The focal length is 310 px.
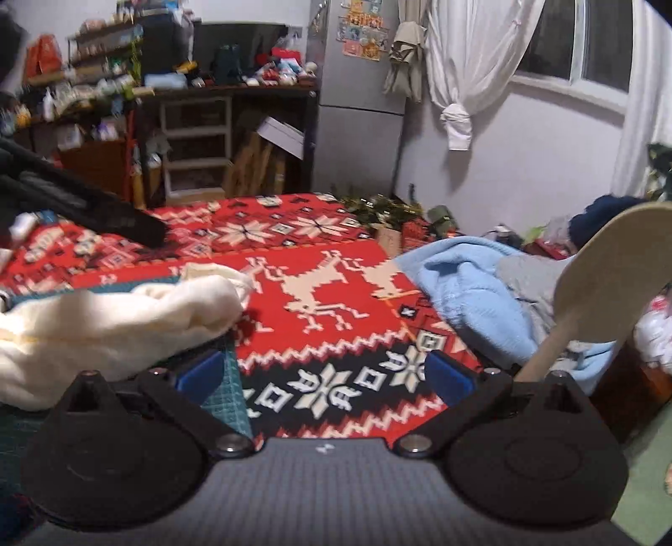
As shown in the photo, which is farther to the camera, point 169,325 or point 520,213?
point 520,213

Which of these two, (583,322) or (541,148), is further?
(541,148)

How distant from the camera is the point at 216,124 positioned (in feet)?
5.562

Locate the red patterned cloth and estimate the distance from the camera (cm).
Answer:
[318, 256], 46.2 cm

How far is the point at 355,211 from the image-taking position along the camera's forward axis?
1613 millimetres

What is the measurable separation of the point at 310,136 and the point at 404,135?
577mm

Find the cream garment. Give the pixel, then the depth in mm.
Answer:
[114, 323], 205 mm

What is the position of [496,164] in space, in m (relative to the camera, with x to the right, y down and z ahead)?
(0.719, -0.478, 1.104)

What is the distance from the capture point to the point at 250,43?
4.964 feet

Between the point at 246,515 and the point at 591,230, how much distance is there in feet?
2.620

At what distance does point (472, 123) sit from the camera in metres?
1.165

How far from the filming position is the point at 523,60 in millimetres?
844

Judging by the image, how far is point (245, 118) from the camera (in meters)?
1.630

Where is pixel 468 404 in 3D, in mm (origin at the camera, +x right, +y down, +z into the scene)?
(36, 32, 69)

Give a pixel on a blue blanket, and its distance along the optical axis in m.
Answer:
(466,289), 0.379 m

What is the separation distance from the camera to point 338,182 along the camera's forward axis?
1.730m

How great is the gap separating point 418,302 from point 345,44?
1495 millimetres

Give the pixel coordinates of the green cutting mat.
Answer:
(228, 388)

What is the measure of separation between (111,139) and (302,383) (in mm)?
1855

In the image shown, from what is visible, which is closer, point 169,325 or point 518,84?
point 169,325

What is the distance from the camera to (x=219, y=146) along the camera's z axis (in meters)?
1.778
